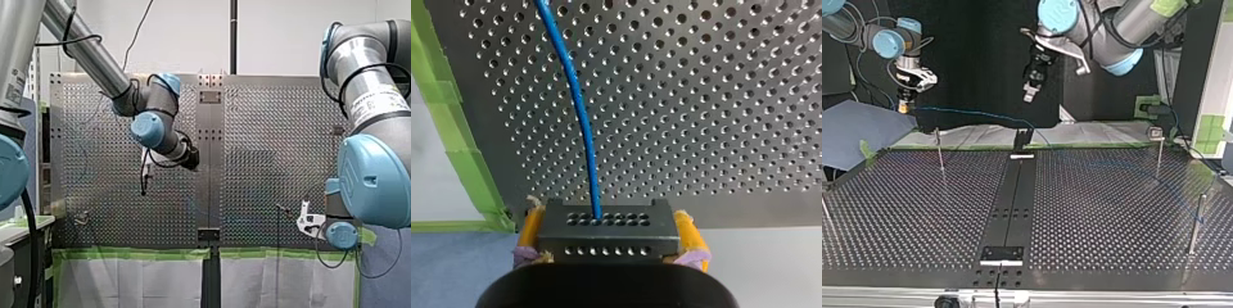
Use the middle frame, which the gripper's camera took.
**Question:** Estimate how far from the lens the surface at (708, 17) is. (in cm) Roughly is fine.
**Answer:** 33 cm.

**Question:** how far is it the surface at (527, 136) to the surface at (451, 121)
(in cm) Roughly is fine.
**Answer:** Around 8 cm.

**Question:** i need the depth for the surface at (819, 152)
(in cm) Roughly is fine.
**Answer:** Maybe 41 cm.

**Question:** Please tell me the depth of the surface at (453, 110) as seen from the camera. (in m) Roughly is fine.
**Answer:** 0.42 m, roughly.

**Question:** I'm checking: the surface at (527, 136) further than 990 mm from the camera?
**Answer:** no

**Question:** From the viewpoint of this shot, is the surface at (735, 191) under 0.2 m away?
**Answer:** no

